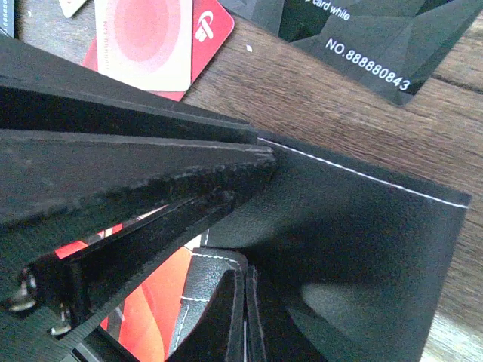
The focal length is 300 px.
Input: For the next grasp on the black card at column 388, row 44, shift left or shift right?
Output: right
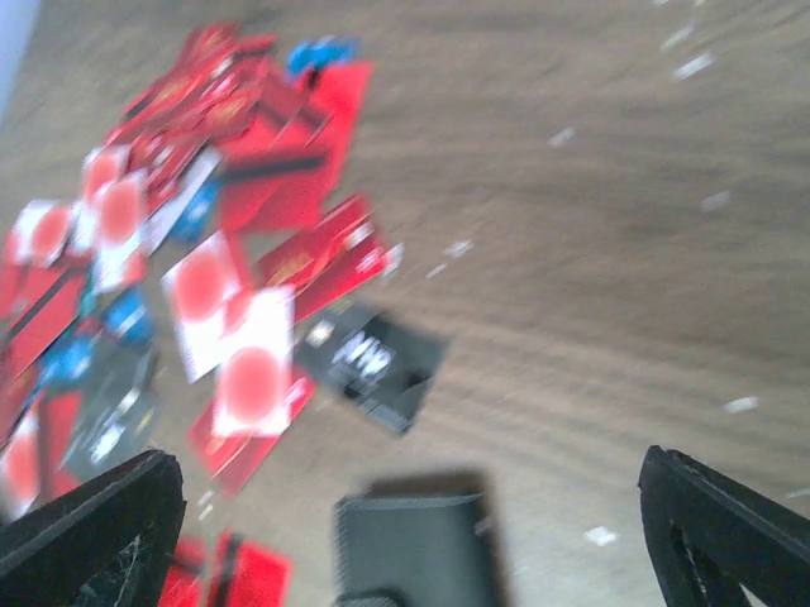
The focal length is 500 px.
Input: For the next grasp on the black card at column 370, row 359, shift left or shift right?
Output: left
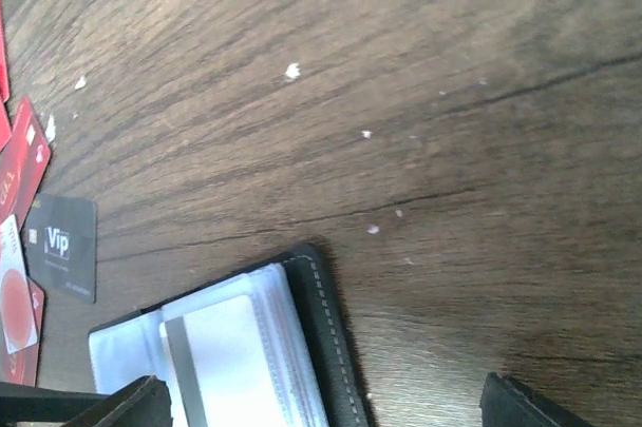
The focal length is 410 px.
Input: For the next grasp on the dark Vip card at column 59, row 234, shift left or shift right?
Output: left
